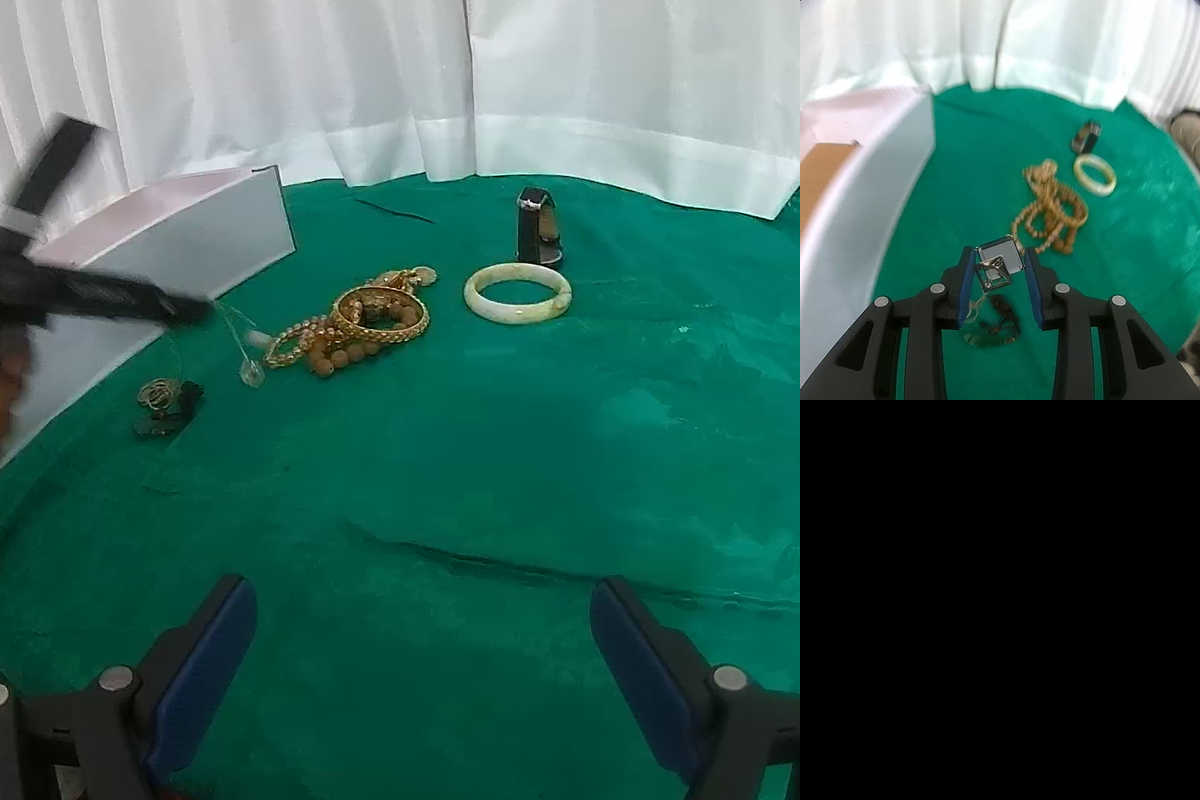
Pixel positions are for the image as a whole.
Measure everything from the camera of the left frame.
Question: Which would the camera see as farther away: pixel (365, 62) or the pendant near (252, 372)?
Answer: pixel (365, 62)

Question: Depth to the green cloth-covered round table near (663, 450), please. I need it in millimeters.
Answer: 212mm

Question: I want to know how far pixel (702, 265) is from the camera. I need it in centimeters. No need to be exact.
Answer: 35cm

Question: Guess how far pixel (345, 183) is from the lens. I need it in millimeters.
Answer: 666mm

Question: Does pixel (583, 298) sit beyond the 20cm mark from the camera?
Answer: yes

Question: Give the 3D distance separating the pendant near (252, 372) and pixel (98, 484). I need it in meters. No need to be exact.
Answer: 0.13m

